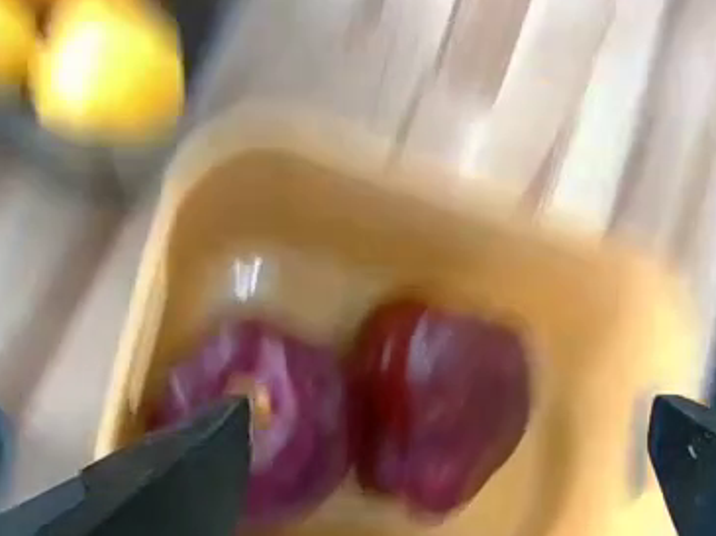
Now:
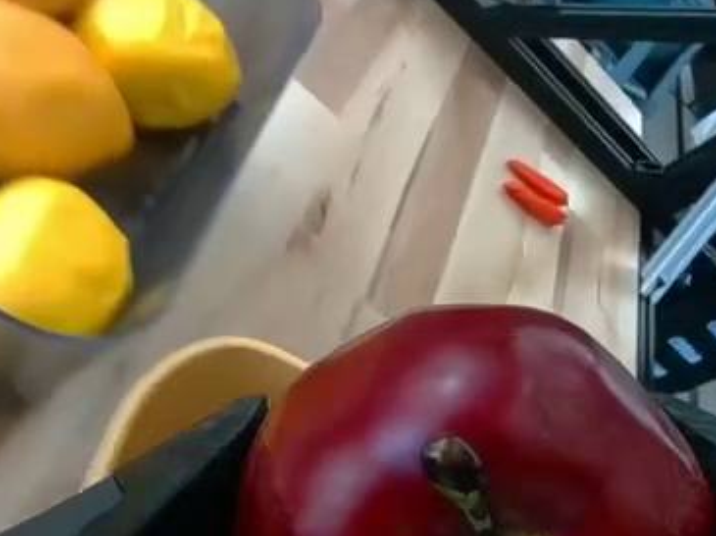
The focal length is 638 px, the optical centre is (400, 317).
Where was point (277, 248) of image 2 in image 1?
[334, 40]
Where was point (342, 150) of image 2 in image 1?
out of view
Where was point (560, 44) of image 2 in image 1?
out of view
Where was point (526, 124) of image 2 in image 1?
out of view
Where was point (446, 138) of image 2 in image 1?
out of view
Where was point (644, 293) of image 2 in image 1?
out of view
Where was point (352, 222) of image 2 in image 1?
[411, 1]
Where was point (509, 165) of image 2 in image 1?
out of view
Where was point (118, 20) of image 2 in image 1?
out of view
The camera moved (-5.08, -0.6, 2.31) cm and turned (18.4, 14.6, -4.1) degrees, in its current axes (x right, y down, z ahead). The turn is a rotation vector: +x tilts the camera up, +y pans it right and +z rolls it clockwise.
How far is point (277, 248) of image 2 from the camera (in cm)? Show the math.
Match in image 1: (334, 40)
Lens distortion: small
Corrected for the turn = (334, 40) rotated by (-18.4, -14.6, 4.1) degrees = (186, 243)
Shift in x = 186 − 277 = -91 px
Pixels from centre = 186 − 400 = -214 px
Depth = (focal length × move right − pixels from centre × move ahead) ÷ shift = (638 × (-5.08) − (-214) × 2.31) ÷ (-91) = (-3241.04 − (-494.34)) ÷ (-91) = -2746.7 ÷ (-91) = 30.2 cm
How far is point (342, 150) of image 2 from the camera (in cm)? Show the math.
Match in image 1: out of view, so can't triangulate
Depth by eye ≈ 36.0 cm
